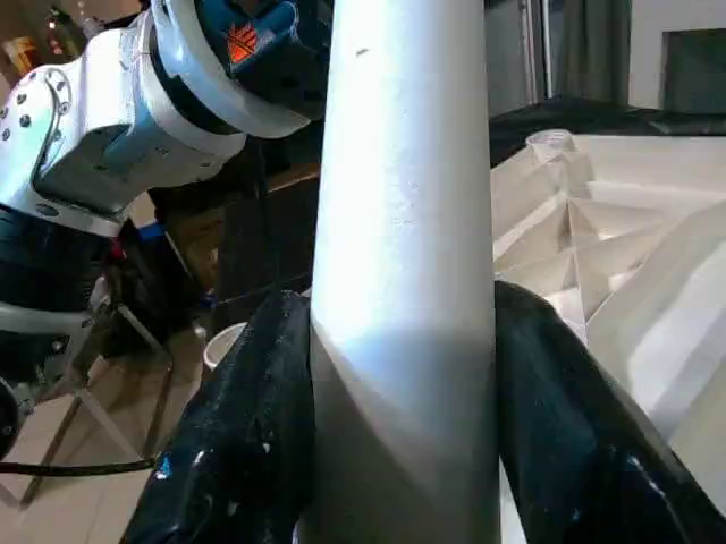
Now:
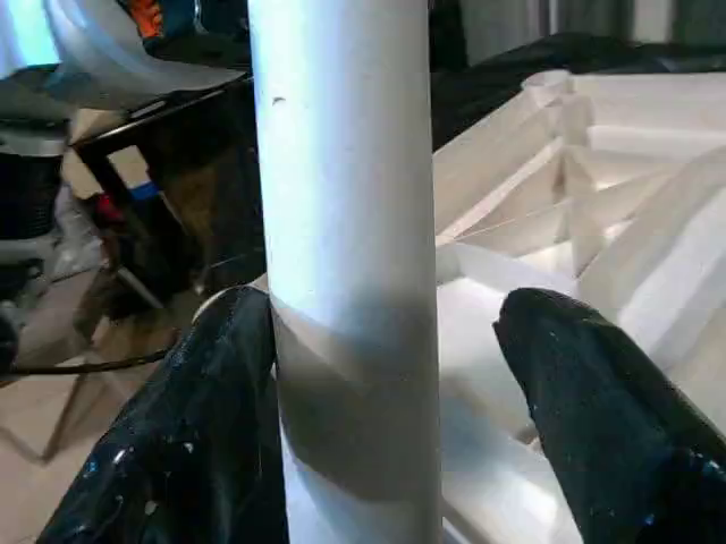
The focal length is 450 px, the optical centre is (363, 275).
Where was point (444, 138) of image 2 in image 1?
hidden
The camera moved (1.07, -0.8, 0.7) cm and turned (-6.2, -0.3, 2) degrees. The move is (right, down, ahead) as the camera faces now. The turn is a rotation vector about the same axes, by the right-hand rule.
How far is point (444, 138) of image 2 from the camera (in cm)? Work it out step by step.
Match in image 1: hidden, so can't triangulate
Estimated depth ≈ 64.3 cm
